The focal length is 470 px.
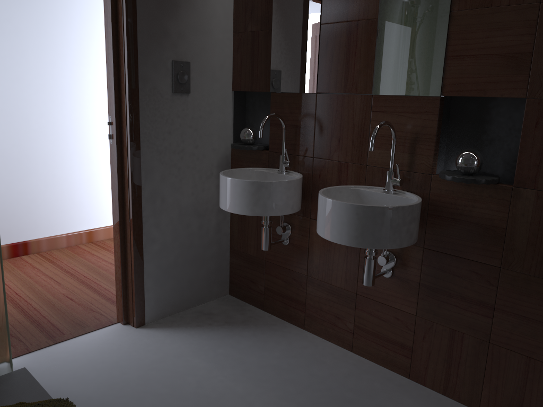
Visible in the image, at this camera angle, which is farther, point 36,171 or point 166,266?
point 36,171

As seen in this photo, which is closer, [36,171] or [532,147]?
[532,147]

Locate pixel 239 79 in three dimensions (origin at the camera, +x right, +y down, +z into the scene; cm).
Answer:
(-18, -71, 267)

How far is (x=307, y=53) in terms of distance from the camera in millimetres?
2306

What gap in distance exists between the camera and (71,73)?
360cm

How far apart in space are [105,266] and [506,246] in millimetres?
2676

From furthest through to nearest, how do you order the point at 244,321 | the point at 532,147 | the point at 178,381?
the point at 244,321 > the point at 178,381 > the point at 532,147

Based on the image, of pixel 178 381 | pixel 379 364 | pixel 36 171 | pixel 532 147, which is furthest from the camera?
pixel 36 171

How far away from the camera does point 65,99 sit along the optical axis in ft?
11.8

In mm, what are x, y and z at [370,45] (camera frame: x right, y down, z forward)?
(437, -695, 2066)

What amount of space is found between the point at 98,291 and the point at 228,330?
97cm

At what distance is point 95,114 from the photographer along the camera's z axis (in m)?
3.79

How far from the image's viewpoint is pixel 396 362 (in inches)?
86.4

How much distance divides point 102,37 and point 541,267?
344 centimetres

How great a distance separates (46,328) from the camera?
2.50 m

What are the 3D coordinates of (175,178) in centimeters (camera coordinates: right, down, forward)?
(-52, -13, 256)

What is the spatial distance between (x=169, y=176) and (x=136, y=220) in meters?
0.30

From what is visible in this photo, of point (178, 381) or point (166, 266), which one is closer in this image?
point (178, 381)

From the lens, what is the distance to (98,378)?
2.09 metres

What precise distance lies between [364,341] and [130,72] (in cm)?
173

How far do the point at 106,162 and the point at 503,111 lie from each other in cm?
311

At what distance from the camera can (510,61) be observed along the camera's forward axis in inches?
66.5

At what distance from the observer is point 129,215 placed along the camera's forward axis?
95.3 inches
